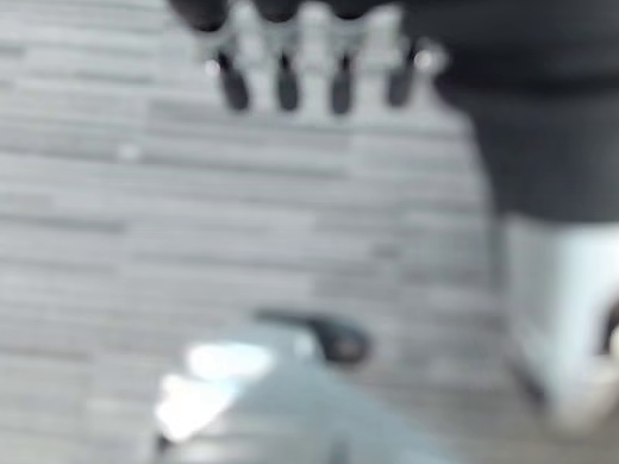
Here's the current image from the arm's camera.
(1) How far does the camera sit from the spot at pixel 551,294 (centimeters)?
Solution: 13.9 centimeters
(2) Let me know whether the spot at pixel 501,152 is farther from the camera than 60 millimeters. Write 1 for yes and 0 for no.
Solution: 1
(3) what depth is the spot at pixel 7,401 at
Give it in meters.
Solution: 0.561 meters
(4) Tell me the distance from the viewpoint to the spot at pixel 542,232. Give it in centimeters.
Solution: 12.8 centimeters
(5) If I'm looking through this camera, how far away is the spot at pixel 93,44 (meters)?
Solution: 0.644 meters
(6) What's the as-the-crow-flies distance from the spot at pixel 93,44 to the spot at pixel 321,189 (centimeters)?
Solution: 45.7 centimeters
